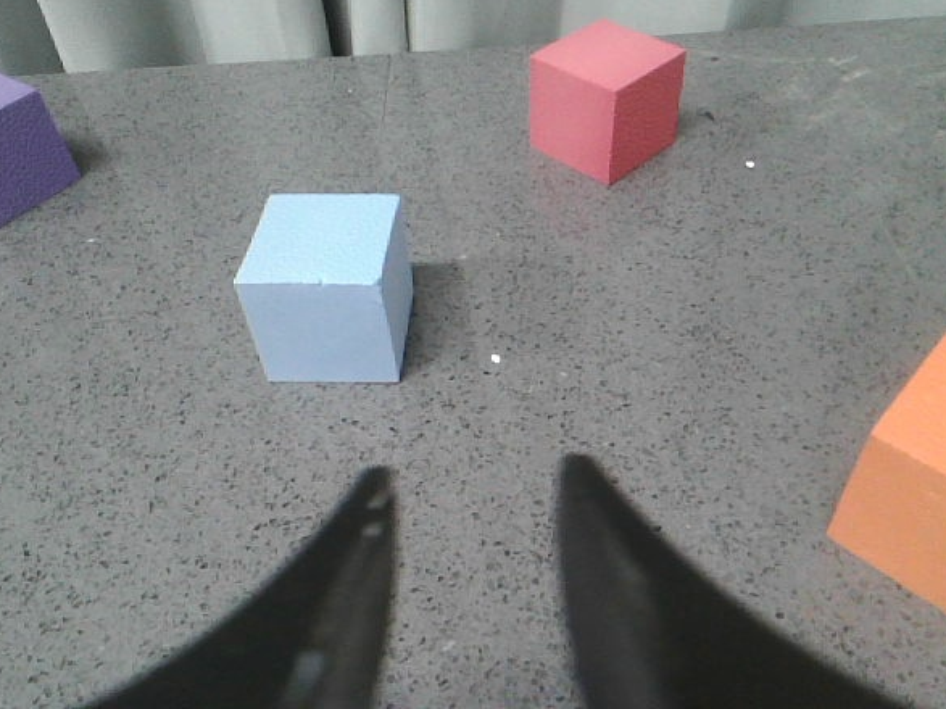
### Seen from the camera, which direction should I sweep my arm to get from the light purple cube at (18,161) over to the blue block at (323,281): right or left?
right

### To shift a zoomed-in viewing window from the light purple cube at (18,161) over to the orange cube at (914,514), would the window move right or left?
right

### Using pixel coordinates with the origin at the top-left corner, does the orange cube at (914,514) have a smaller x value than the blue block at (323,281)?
no

